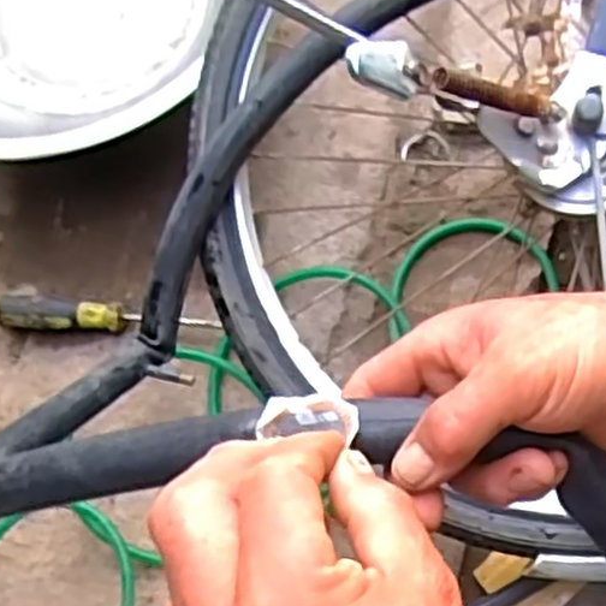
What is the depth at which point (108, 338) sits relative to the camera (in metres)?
0.749

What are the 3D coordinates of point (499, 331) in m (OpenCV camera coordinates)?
(0.075, 0.011, 0.325)

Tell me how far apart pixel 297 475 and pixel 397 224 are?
493mm

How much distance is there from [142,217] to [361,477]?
0.526 m

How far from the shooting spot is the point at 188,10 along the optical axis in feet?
2.651

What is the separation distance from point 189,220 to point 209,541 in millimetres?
380

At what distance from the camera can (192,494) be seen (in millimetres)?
290

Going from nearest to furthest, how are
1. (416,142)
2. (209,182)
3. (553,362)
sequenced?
(553,362) < (209,182) < (416,142)

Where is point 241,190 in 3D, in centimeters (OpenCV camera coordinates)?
(-4.0, -7.8, 65.1)

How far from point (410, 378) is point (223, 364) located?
351mm

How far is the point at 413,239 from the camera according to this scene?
0.744 metres

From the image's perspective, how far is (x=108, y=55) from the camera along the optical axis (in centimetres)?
81.8

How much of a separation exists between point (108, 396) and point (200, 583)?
1.130 ft

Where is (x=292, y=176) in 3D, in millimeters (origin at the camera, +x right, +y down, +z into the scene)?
(-4, -105, 766)

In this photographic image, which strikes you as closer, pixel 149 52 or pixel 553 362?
pixel 553 362

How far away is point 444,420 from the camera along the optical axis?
0.308m

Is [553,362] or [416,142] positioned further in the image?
[416,142]

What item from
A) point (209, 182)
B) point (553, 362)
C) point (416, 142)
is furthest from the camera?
point (416, 142)

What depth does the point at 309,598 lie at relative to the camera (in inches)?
9.81

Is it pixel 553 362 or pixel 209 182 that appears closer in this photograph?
pixel 553 362

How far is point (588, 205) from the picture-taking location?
553mm

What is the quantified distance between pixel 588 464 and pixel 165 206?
526 millimetres

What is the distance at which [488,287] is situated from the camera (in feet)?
2.330
